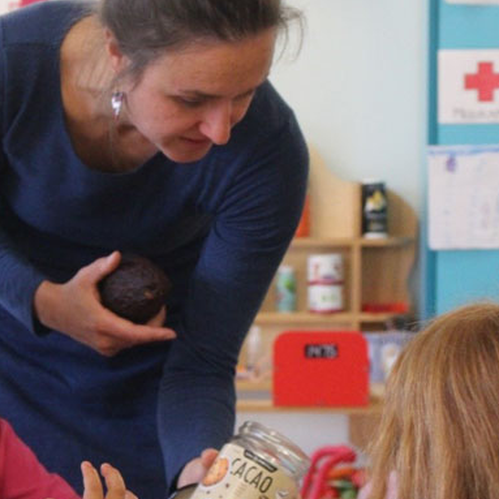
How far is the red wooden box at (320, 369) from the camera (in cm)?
288.1
